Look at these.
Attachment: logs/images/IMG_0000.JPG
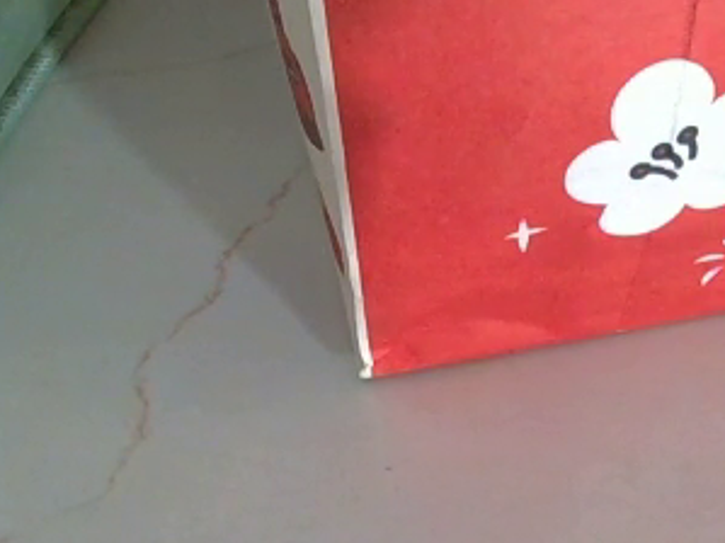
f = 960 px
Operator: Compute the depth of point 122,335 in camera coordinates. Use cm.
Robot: 21.8 cm
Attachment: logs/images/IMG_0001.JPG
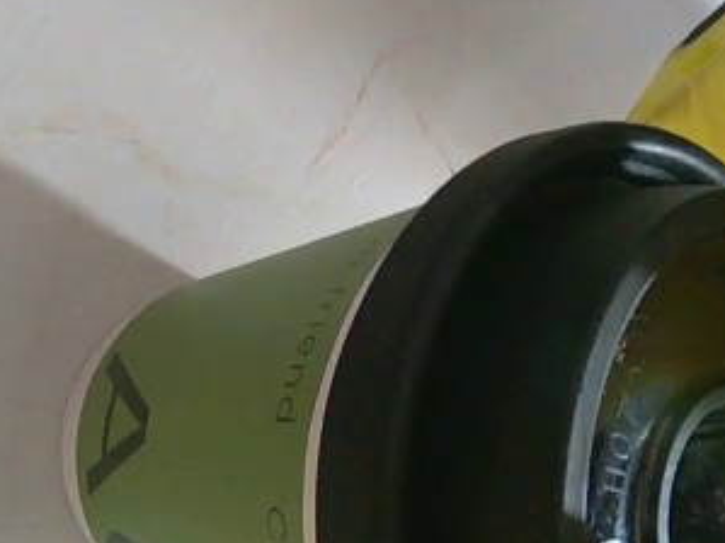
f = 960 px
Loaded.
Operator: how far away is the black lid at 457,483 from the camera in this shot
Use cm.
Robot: 8.8 cm
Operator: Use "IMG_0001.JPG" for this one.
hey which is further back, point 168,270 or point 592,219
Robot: point 168,270
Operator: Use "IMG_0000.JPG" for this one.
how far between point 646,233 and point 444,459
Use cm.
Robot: 5.8 cm
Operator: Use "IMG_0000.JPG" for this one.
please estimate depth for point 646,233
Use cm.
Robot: 17.3 cm
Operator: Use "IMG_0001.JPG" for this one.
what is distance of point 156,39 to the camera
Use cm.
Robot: 19.7 cm
